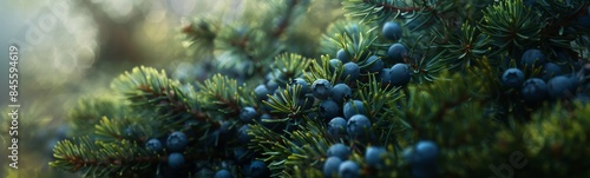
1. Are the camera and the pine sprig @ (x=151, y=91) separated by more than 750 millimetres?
No.
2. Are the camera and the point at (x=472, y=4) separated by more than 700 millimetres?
No.
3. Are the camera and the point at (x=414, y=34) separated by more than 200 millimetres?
Yes.
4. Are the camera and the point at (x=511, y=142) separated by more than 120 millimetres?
Yes.
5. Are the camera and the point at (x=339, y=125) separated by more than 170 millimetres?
Yes.
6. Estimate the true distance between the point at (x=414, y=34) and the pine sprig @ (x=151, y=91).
I get 14.2 centimetres.
